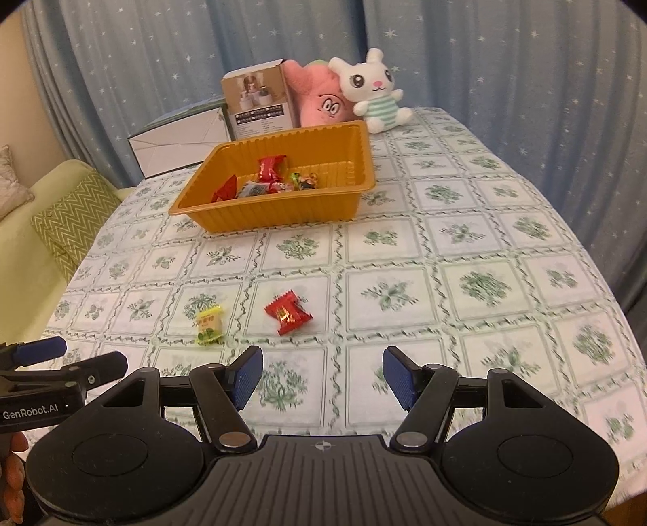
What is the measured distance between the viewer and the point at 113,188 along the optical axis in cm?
120.7

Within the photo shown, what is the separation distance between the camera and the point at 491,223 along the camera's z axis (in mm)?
332

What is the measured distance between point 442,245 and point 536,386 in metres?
0.185

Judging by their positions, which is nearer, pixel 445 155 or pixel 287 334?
pixel 287 334

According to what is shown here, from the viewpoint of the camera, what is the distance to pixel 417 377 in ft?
0.307

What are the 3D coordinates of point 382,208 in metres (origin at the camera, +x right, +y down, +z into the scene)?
(0.078, -0.093, 0.383)

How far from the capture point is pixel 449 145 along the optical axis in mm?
487

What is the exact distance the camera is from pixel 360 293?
29.4cm

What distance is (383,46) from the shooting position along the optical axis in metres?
0.582

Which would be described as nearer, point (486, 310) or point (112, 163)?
point (486, 310)

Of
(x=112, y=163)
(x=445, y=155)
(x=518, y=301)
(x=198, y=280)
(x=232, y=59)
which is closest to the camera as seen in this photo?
(x=518, y=301)

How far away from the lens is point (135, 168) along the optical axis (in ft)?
3.785

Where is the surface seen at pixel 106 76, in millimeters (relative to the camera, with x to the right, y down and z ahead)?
(-923, -868, 809)

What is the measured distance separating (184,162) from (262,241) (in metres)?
0.418

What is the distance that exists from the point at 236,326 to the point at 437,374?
0.788ft

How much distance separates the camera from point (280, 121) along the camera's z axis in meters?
0.581

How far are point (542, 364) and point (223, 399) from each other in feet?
0.830

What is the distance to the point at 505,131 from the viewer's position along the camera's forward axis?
693 mm

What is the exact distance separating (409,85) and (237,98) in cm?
44.0

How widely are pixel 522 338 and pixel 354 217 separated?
0.807ft

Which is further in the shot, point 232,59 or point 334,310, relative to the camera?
point 232,59

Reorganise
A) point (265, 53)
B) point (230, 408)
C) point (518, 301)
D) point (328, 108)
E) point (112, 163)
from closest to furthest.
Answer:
point (230, 408)
point (518, 301)
point (328, 108)
point (265, 53)
point (112, 163)

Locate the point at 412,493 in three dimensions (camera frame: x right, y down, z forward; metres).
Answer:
(0.015, 0.037, 0.041)
